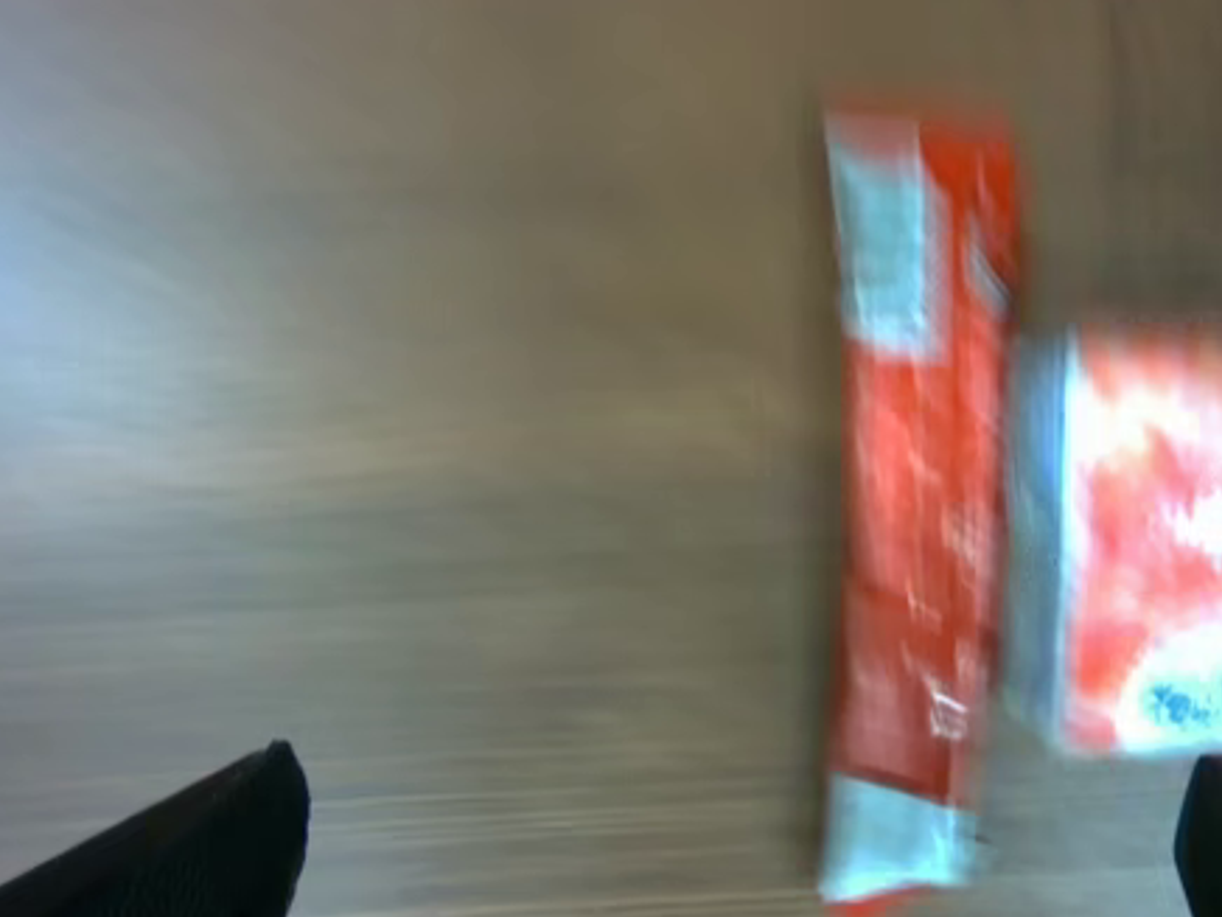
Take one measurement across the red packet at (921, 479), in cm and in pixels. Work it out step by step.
Real span ~ 14.7 cm
Opposite edges: (918, 888), (924, 119)
Span in pixels = sqrt((924 - 918)**2 + (888 - 119)**2) = 769 px
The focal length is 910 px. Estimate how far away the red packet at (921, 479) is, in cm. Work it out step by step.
Distance = focal length * real span / span in pixels = 910 * 14.7 / 769 = 17.4 cm
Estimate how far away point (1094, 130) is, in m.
0.169
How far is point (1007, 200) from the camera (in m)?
0.165
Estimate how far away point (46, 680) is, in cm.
16.6
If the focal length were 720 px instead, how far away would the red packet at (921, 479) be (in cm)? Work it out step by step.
Distance = focal length * real span / span in pixels = 720 * 14.7 / 769 = 13.8 cm
